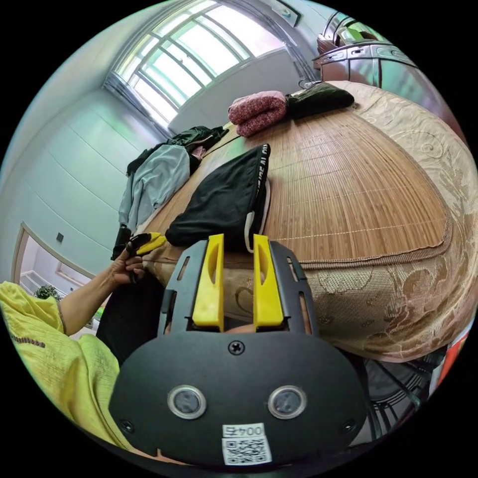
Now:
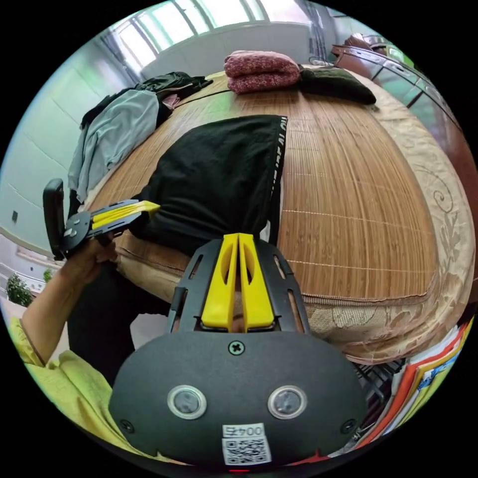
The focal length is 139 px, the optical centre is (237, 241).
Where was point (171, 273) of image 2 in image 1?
hidden
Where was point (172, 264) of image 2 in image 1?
hidden
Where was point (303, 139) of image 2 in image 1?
[290, 157]
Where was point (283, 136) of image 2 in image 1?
[265, 158]
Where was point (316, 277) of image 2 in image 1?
[298, 247]
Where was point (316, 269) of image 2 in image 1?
[297, 241]
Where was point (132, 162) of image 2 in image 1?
[173, 202]
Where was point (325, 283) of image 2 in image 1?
[306, 250]
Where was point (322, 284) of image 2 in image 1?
[303, 251]
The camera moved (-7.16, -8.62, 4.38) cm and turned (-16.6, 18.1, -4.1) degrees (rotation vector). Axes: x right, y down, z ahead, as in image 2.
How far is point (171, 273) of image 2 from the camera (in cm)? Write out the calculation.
In image 1: hidden, so can't triangulate
Depth by eye ≈ 20.1 cm
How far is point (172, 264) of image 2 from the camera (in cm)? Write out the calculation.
In image 1: hidden, so can't triangulate
Depth by eye ≈ 20.3 cm
